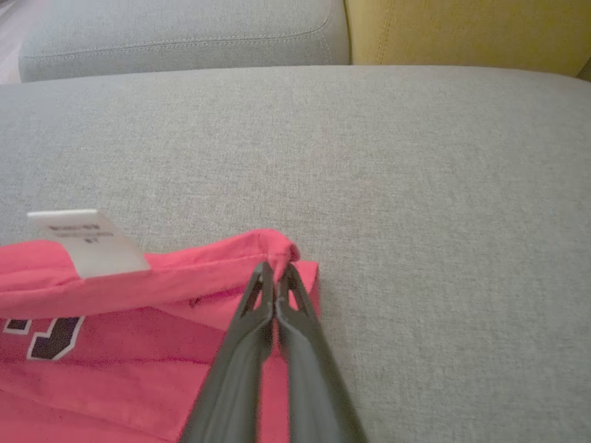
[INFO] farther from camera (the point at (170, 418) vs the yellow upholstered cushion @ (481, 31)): yellow upholstered cushion @ (481, 31)
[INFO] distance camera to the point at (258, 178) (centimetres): 23.1
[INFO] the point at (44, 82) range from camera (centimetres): 35.2
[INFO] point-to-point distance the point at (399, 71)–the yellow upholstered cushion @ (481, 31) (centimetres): 14.5
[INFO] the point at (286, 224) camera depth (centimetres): 20.7
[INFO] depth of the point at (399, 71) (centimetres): 34.2
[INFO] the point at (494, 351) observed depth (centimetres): 16.5
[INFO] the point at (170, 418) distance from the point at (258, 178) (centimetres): 16.2
